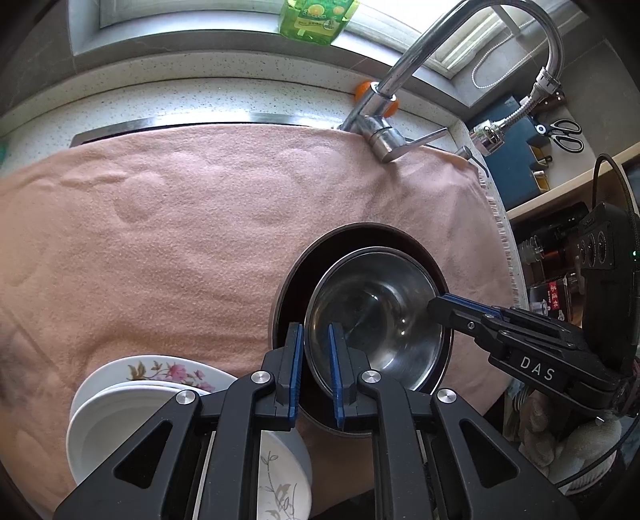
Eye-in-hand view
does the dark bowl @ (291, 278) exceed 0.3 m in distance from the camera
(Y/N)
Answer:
N
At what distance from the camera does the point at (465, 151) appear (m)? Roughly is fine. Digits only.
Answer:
0.37
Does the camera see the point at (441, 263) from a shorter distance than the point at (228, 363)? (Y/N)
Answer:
N
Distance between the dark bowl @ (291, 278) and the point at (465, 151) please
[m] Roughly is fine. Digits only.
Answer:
0.44
